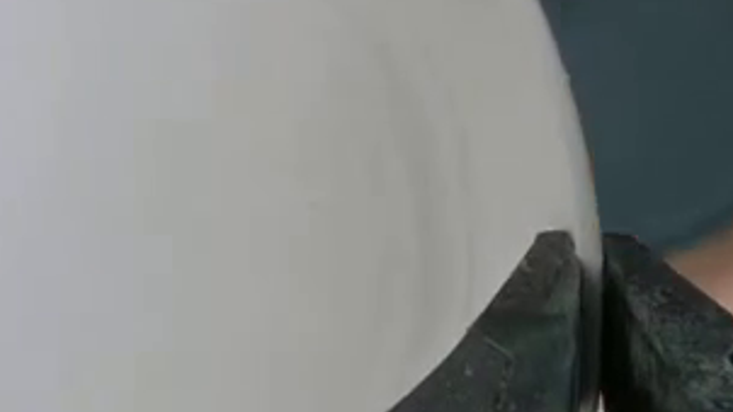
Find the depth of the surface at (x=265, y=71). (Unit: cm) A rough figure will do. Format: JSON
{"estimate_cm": 15}

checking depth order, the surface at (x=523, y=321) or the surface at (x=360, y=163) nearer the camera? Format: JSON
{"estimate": "surface at (x=523, y=321)"}

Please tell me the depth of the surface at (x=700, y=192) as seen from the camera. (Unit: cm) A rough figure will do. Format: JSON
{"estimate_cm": 30}

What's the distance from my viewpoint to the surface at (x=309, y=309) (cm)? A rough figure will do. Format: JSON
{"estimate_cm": 16}

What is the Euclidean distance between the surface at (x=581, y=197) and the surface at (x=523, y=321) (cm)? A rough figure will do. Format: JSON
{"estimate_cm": 3}

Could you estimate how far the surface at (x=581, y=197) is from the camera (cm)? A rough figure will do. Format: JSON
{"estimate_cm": 10}

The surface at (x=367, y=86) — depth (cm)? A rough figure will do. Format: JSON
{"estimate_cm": 14}

